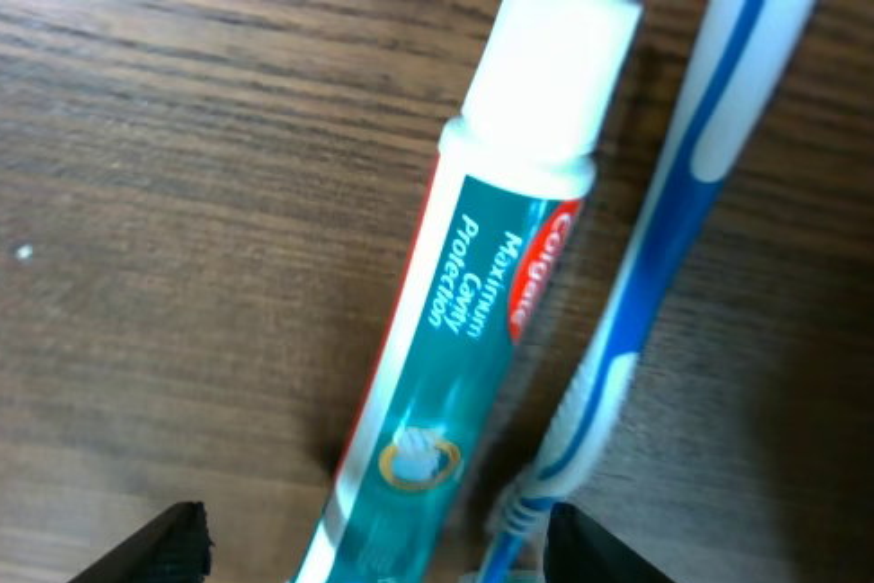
Which sits nearest the claw tips: the toothpaste tube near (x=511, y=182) or the toothbrush? Return JSON.
Answer:
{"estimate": "toothpaste tube"}
